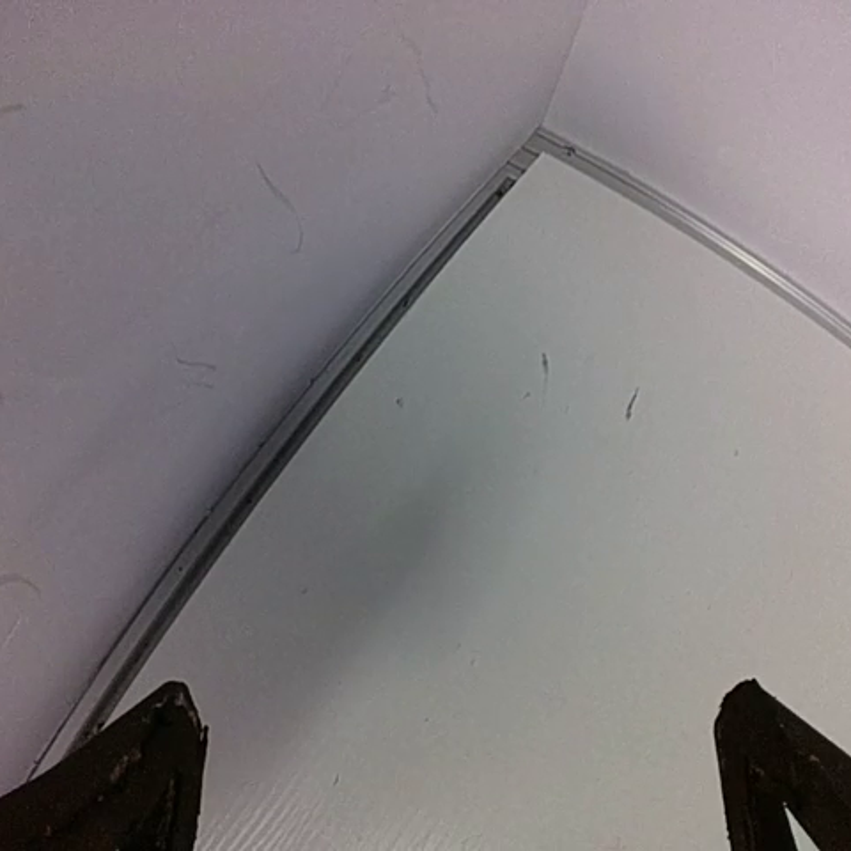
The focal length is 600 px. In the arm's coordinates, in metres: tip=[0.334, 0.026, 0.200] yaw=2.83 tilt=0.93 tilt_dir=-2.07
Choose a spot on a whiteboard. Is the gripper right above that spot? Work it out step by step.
Whiteboard: pixel (608, 491)
Going straight down, the gripper lands at: (369, 700)
Gap right in the picture ~ 0.137 m
Gap up in the picture ~ 0.121 m
Picture right, in the arm's axes = (cos(yaw), sin(yaw)) = (cos(2.83), sin(2.83)) = (-0.952, 0.307)
Picture up, in the arm's axes = (-sin(yaw), cos(yaw)) = (-0.307, -0.952)
Move = gap right * picture right + gap up * picture up = 0.137 * (-0.952, 0.307) + 0.121 * (-0.307, -0.952) = (-0.168, -0.073) m
Goal = tip + move = (0.334, 0.026) + (-0.168, -0.073) = (0.166, -0.047) m
Length of the move = sqrt((-0.168)**2 + (-0.073)**2) = 0.183 m
Lined up (within 0.02 m)? 0.183 >= 0.02, so no
